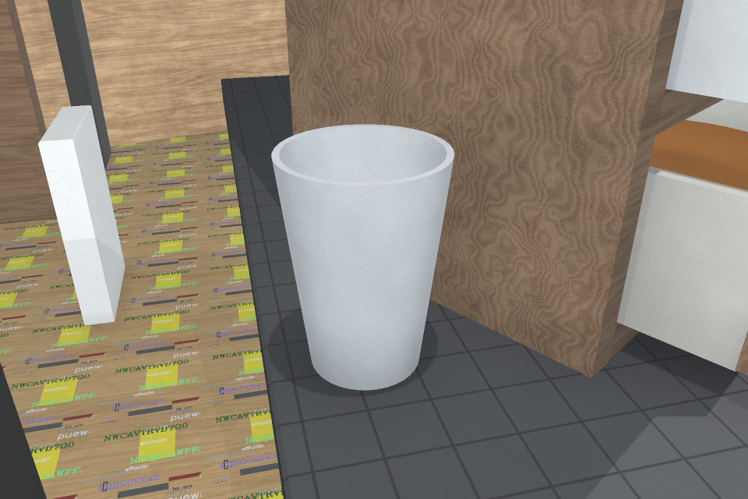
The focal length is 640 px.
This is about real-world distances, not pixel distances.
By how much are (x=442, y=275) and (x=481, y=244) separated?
3.5 cm

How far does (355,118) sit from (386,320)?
0.421 ft

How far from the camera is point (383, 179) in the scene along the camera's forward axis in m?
0.299

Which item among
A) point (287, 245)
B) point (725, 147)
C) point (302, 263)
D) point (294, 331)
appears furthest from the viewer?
point (725, 147)

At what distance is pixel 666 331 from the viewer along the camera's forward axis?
11.33 inches

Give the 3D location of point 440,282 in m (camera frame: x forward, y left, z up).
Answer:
(0.342, -0.035, -0.018)

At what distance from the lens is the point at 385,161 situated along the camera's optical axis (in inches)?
11.62

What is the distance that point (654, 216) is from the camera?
0.898ft

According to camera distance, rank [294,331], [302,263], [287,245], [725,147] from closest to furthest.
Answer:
[302,263] < [294,331] < [287,245] < [725,147]

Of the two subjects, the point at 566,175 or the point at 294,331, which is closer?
the point at 566,175

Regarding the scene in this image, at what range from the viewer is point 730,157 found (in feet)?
1.556

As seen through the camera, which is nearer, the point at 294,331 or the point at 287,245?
the point at 294,331

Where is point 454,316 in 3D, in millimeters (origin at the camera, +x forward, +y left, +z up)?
(338, -42, -35)

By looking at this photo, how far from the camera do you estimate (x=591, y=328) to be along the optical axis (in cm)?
28.4

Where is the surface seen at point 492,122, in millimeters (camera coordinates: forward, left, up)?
(284, -52, 56)

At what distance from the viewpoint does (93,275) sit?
5.663 feet

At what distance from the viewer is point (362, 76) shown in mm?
331

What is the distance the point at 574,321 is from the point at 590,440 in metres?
0.054

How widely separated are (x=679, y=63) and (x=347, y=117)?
0.547ft

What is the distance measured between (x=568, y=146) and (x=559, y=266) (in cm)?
5.4

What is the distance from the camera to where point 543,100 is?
26.3 centimetres

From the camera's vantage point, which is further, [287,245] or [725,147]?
[725,147]

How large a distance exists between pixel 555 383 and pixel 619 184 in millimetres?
95
